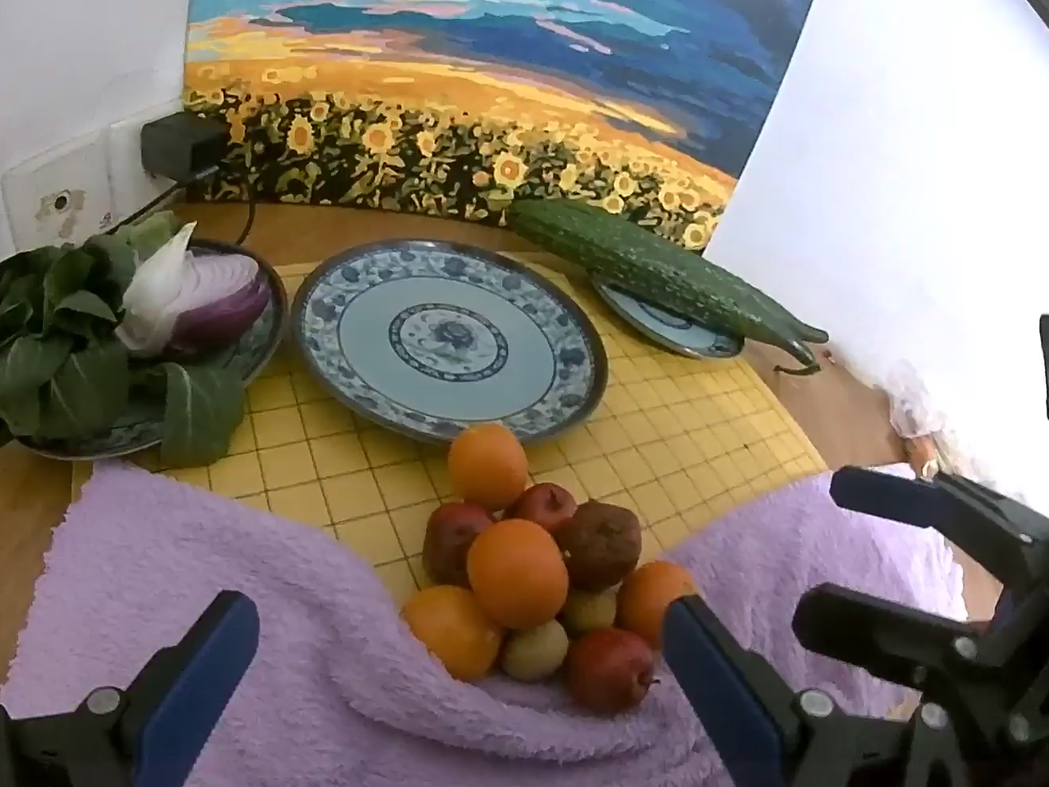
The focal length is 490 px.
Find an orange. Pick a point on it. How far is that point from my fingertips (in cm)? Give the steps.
Where the fingertips would meet: at (455, 582), depth ≈ 13.1 cm
Orange: at (515, 565), depth ≈ 14.0 cm
Forward = object depth - fingertip depth = 14.0 - 13.1 = 0.9 cm
Right of the fingertips ≈ 1.8 cm
Down from the fingertips ≈ -0.2 cm
Distance = sqrt(forward^2 + right^2 + down^2) = sqrt(0.9^2 + 1.8^2 + (-0.2)^2) = 2.0 cm
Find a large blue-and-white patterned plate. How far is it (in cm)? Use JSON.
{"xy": [431, 338], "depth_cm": 27.1}
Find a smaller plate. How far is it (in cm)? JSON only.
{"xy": [657, 323], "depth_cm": 34.5}
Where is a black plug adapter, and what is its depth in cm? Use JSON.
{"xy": [183, 147], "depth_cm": 25.6}
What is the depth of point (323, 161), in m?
0.337
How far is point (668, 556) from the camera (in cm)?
21.1
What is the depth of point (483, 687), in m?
0.155
